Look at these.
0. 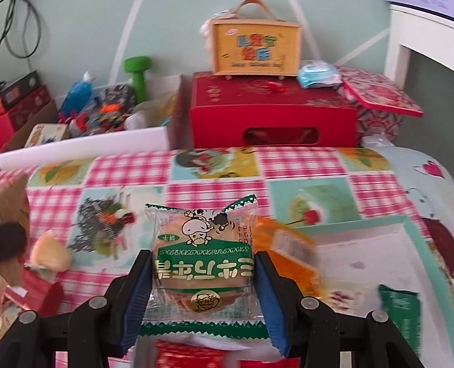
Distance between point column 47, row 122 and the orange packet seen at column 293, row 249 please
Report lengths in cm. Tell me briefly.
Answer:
Roughly 72.0 cm in a straight line.
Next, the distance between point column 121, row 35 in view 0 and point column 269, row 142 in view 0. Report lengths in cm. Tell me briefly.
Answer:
Straight line: 47.1 cm.
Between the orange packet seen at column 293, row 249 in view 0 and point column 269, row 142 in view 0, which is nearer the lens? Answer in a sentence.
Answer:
The orange packet seen at column 293, row 249 in view 0 is the nearer one.
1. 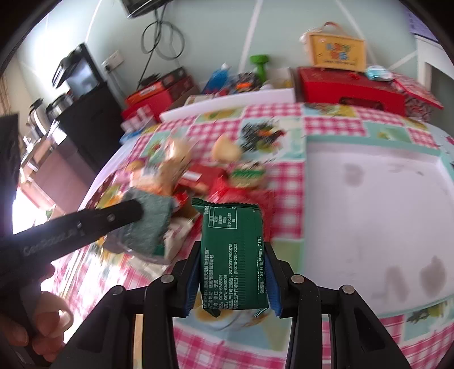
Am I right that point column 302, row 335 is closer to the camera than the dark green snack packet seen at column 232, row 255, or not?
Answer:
Yes
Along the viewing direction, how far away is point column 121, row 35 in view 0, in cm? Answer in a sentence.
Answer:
It's roughly 51.5 cm from the lens.
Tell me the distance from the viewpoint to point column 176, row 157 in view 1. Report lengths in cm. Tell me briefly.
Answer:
Looks like 27.7 cm.
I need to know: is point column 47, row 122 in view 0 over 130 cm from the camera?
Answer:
No
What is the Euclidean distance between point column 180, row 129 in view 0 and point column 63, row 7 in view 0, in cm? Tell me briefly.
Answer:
Around 49.8 cm.
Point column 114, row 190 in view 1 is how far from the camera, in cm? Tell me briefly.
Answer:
Depth: 34.7 cm.
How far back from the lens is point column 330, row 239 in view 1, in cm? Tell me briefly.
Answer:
15.7 cm or so.
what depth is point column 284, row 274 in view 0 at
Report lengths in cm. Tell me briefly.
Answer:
17.7 cm or so.
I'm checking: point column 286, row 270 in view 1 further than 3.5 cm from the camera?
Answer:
Yes
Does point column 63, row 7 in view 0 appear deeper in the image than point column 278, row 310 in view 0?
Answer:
Yes
